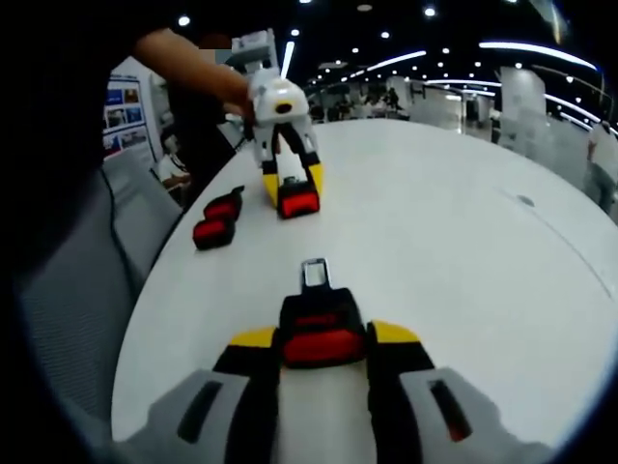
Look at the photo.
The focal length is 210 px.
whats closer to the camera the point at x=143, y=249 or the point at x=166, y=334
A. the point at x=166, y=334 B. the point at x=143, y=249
A
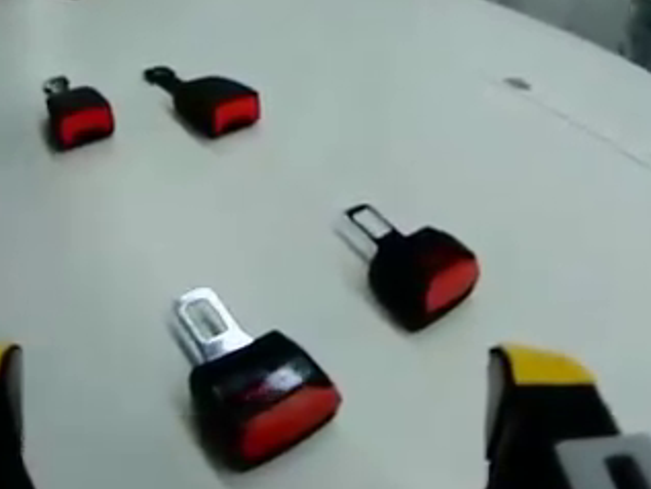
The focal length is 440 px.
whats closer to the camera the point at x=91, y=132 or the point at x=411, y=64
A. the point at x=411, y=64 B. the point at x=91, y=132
B
